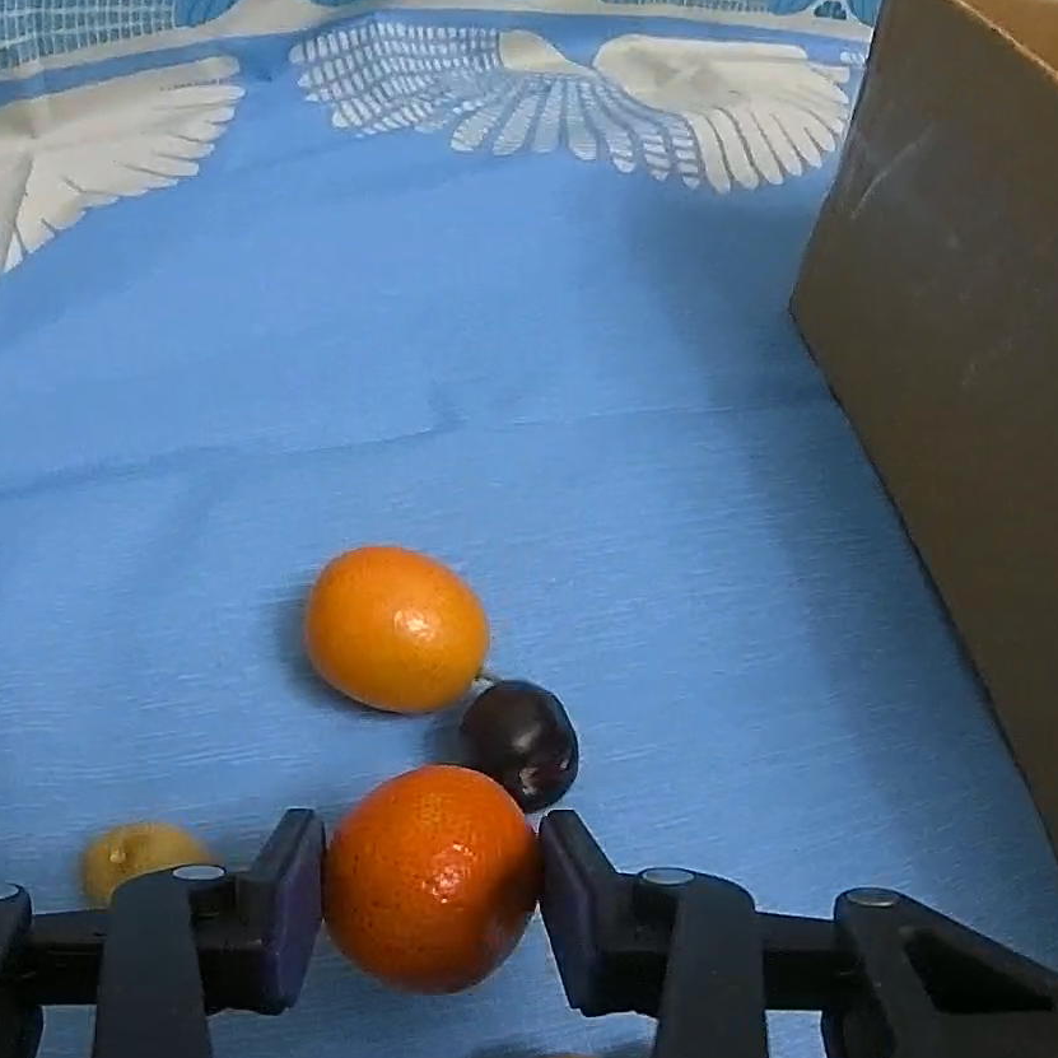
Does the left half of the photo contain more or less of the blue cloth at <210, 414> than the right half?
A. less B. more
B.
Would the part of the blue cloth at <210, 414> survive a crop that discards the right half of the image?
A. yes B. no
A.
